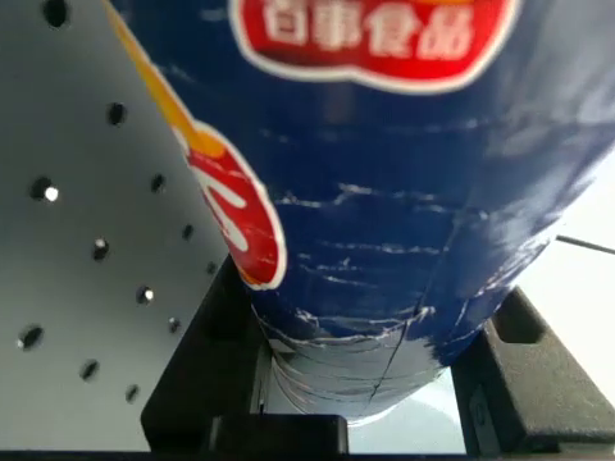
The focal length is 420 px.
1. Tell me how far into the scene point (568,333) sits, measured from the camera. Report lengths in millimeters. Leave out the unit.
217
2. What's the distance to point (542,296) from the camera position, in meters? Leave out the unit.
0.230
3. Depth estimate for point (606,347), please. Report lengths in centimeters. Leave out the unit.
20.9
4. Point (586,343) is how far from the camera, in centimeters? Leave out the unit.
21.1
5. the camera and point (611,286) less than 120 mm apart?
No
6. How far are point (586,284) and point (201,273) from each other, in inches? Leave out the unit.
8.3
